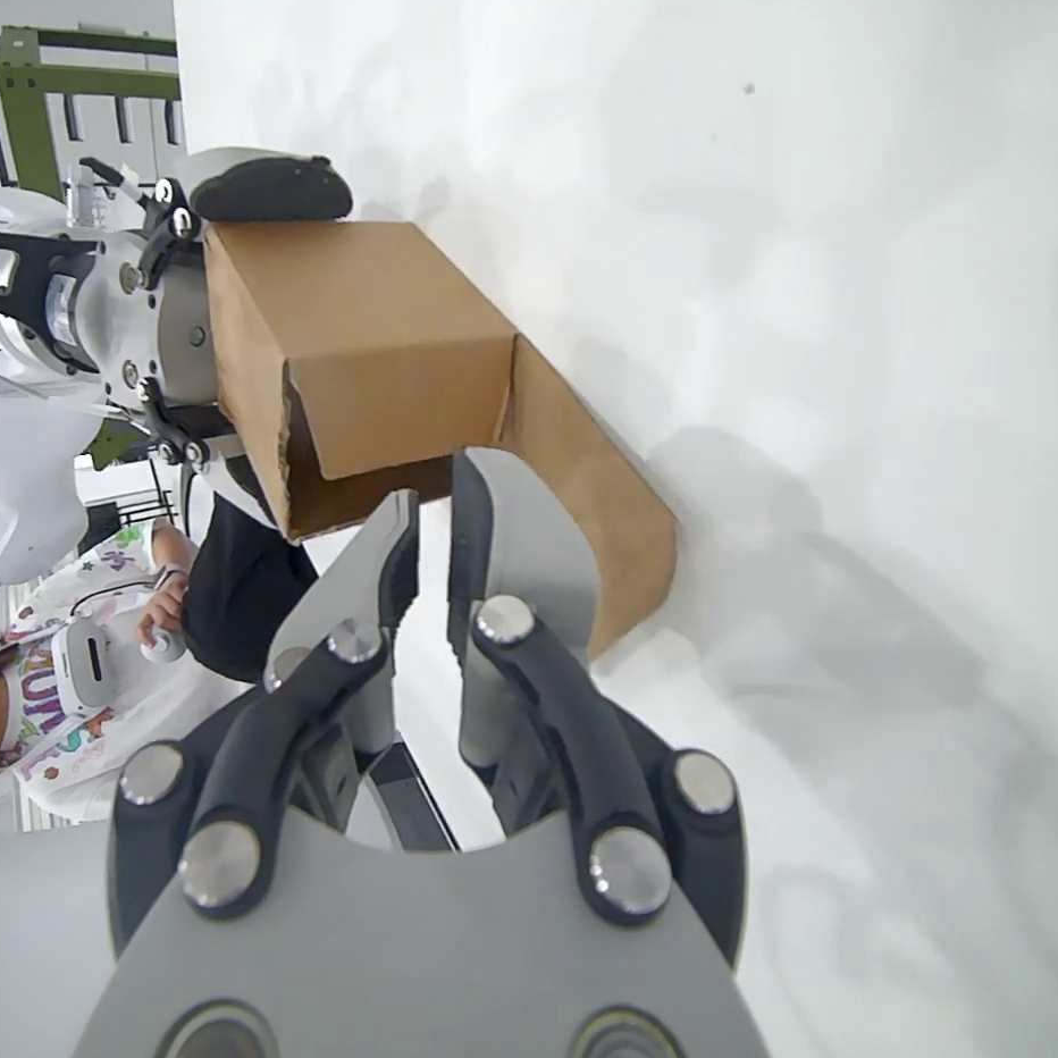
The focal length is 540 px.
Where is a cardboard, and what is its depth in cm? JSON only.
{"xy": [360, 358], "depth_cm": 15.4}
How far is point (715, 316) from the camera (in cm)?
12.2
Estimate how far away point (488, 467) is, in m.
0.106
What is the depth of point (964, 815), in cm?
9.8
